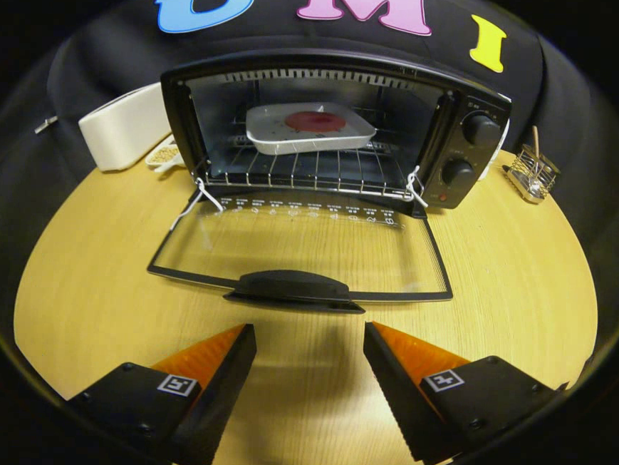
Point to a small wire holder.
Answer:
(533,172)

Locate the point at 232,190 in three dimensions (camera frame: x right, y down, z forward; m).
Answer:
(-0.085, -0.053, 0.245)

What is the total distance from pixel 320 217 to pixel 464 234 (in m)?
0.195

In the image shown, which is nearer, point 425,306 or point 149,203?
point 425,306

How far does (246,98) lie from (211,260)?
284mm

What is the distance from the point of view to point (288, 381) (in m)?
0.156

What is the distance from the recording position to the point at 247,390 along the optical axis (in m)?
0.148

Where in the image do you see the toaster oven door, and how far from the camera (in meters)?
[304, 249], 0.242 meters

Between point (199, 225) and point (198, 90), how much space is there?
175mm

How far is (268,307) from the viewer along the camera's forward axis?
199 millimetres

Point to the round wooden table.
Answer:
[90, 304]

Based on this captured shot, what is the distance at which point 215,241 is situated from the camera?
0.244 metres

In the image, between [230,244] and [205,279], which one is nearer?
[205,279]

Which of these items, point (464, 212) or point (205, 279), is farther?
point (464, 212)

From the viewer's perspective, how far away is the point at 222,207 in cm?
26.9

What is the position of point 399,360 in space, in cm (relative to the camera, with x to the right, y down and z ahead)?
(4.4, 7.2, 9.3)

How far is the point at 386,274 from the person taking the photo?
226mm

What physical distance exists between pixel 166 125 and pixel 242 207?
346 millimetres

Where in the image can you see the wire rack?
[304,172]

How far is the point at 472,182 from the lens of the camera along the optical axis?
212mm

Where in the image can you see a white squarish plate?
(310, 128)

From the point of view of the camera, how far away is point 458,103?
14.4cm
